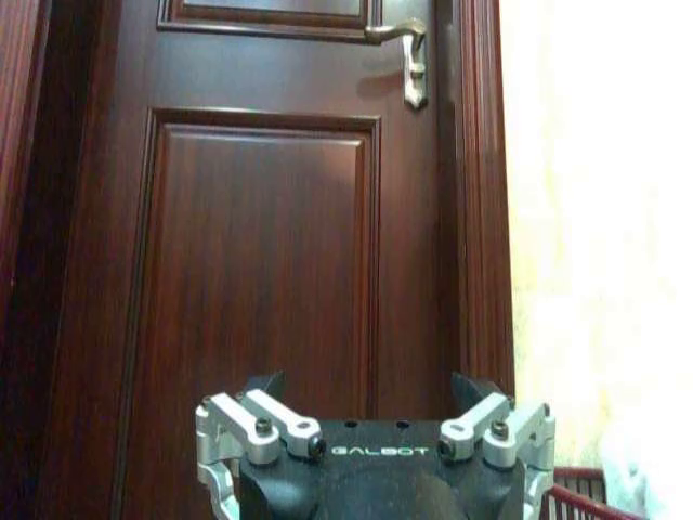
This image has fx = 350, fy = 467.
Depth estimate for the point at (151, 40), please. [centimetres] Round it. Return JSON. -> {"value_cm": 68}
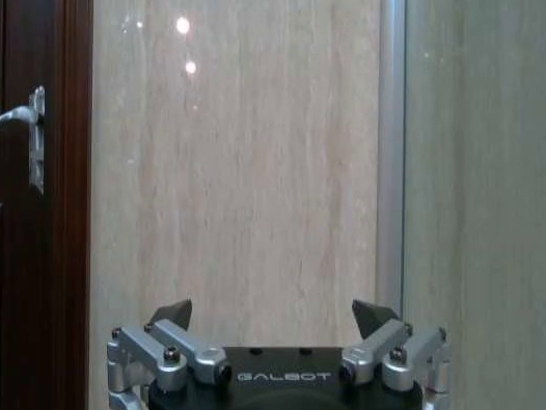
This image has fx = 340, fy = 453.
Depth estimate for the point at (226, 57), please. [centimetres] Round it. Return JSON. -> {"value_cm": 58}
